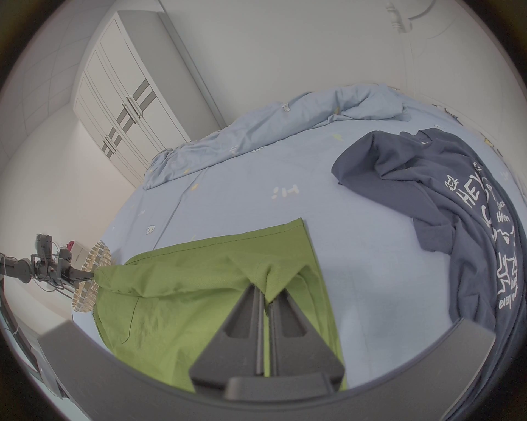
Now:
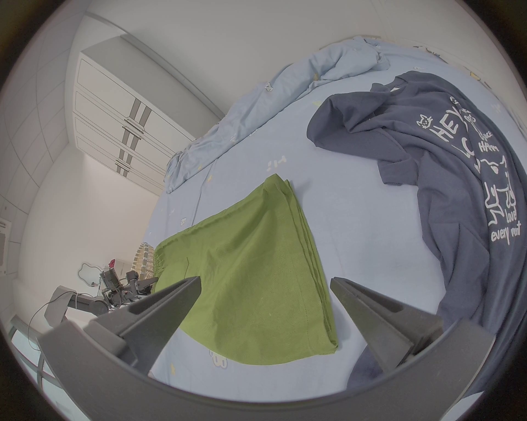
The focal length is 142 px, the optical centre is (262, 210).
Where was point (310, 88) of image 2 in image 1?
[328, 120]
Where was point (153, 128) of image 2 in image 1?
[151, 115]
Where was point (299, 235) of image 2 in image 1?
[314, 300]
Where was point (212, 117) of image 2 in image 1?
[212, 120]
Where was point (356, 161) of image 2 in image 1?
[388, 214]
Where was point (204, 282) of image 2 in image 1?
[163, 329]
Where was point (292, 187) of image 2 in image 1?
[307, 229]
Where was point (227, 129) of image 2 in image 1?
[229, 138]
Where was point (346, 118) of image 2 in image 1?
[381, 161]
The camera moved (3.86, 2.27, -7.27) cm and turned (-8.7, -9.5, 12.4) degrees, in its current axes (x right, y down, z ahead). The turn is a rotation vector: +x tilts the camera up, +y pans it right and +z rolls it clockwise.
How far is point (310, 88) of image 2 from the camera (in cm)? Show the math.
In image 1: (328, 120)
Lens distortion: too large to triangulate
Depth ~ 38.4 cm
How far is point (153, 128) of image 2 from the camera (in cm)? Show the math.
In image 1: (151, 115)
Lens distortion: too large to triangulate
Depth ~ 95.8 cm
